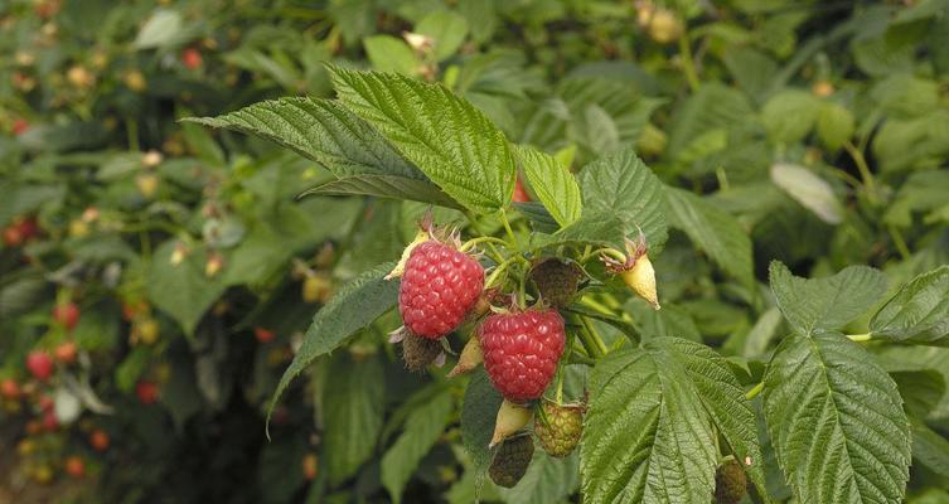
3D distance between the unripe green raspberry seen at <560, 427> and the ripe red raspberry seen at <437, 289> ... 2 inches
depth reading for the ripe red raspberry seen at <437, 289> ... 14 inches
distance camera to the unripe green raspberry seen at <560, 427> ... 15 inches
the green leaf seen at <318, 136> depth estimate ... 15 inches
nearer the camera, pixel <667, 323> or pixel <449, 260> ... pixel <449, 260>
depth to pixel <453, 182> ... 15 inches
